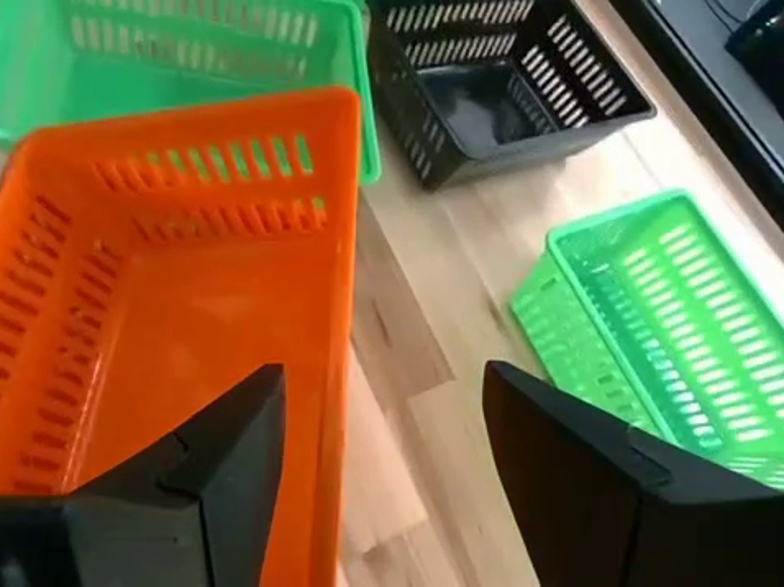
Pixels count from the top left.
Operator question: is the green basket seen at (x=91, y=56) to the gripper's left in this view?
Yes

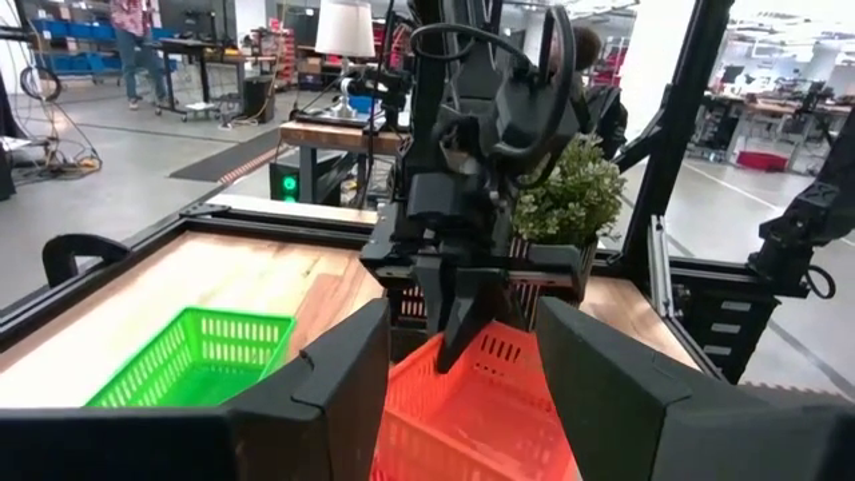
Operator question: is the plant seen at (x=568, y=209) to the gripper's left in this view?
No

